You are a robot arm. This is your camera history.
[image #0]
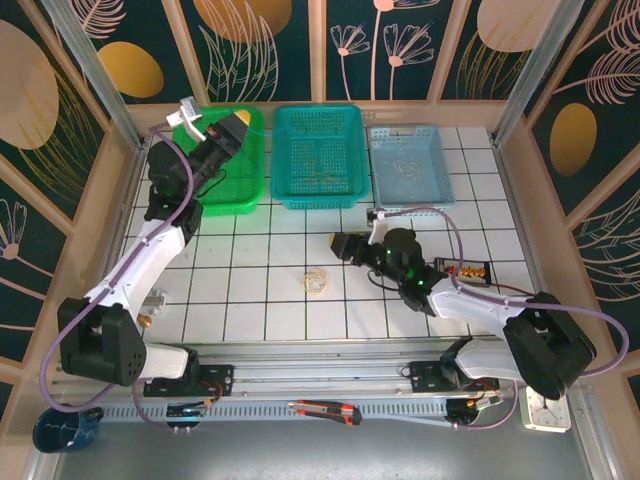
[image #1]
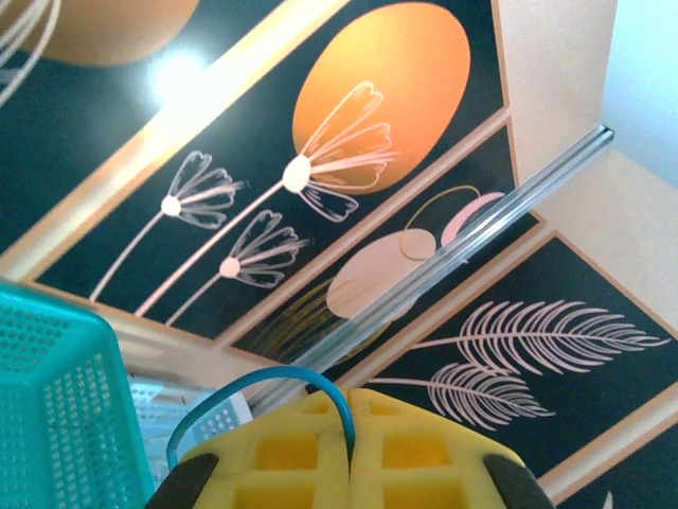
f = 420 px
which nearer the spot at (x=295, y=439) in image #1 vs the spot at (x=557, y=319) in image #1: the spot at (x=295, y=439) in image #1
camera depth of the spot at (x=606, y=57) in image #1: 27.3 inches
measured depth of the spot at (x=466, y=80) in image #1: 22.5 inches
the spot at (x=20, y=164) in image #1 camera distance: 14.6 inches
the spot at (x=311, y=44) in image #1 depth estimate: 16.8 inches
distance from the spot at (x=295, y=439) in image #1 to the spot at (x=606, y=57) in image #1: 33.7 inches
